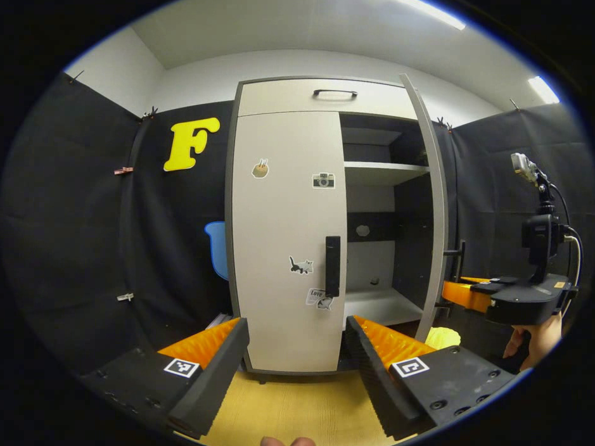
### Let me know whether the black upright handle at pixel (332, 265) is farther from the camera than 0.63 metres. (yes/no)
no

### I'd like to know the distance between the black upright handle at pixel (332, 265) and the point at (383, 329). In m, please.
0.280 metres

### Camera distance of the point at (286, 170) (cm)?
43.0 centimetres

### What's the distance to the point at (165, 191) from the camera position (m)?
0.830 metres

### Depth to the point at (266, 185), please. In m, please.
0.432 metres

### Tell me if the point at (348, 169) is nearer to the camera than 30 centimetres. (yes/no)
no

